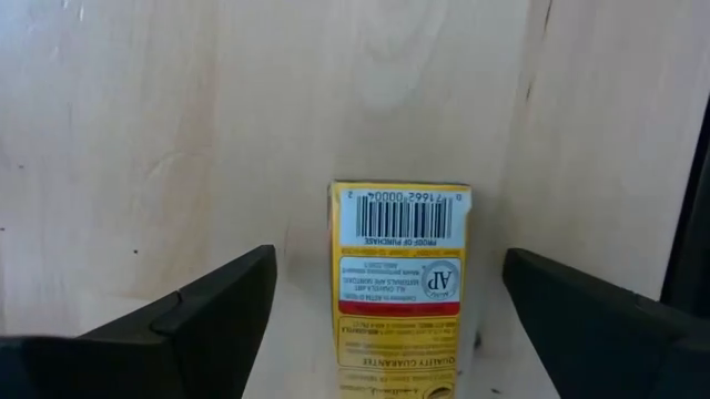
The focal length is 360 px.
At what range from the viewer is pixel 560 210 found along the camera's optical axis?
3.96 inches

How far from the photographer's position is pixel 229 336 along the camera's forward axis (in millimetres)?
76

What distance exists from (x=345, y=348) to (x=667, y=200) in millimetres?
97

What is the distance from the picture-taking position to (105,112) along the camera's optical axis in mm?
107

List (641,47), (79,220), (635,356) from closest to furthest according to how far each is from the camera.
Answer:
1. (635,356)
2. (641,47)
3. (79,220)

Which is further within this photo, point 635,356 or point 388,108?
point 388,108

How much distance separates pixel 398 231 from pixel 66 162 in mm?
105

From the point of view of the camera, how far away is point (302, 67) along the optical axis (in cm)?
10.0

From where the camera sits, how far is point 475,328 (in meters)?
0.108

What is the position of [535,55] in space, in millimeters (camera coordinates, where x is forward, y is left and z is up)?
(95, -47, 39)

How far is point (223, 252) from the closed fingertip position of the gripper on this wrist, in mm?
52

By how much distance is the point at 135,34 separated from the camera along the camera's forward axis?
0.102 m

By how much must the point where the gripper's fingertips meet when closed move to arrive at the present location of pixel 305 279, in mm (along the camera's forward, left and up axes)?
(0, 26, -5)

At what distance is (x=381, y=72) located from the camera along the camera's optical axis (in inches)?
3.88

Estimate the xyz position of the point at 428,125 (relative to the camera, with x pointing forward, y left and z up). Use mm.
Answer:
(100, -20, 21)

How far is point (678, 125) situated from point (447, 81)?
0.062m

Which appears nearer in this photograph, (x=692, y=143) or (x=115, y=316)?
(x=692, y=143)

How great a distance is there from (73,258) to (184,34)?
3.15 inches

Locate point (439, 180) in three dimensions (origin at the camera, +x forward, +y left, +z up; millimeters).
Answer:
(102, -23, 6)

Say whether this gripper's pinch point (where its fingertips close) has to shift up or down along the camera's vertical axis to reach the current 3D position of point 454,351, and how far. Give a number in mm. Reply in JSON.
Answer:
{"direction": "down", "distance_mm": 21}

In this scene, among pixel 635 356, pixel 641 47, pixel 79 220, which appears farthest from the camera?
pixel 79 220

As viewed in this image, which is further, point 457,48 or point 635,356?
point 457,48

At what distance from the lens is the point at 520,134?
9.8 centimetres

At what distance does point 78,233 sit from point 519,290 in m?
0.136

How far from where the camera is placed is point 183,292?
74 mm

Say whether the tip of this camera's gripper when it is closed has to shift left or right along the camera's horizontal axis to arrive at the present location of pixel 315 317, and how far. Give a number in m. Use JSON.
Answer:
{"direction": "left", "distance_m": 0.023}
